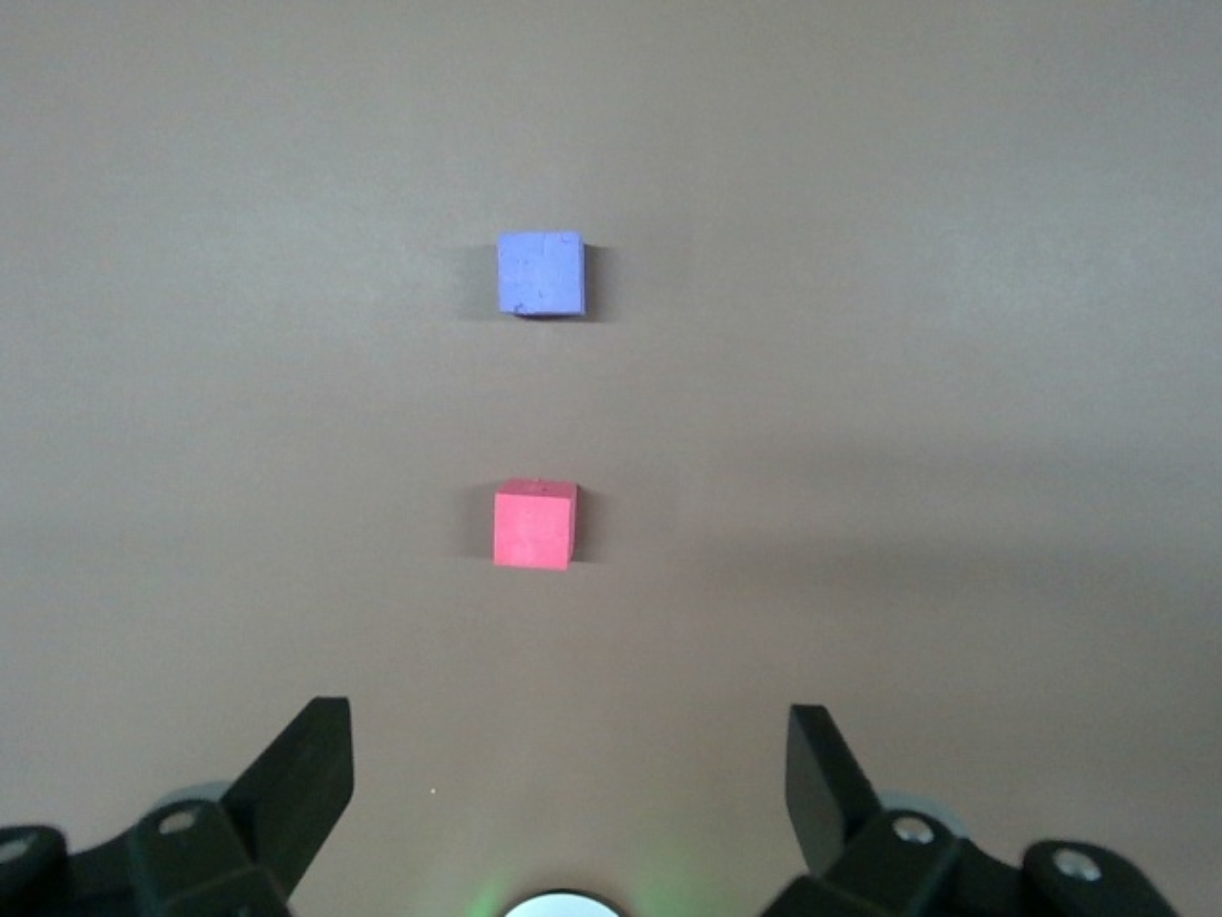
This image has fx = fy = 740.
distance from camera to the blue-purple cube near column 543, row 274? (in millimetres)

556 millimetres

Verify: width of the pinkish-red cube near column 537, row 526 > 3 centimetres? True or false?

True

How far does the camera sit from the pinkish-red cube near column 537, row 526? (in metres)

0.59 metres

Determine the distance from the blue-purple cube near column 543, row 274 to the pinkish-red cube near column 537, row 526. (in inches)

8 inches

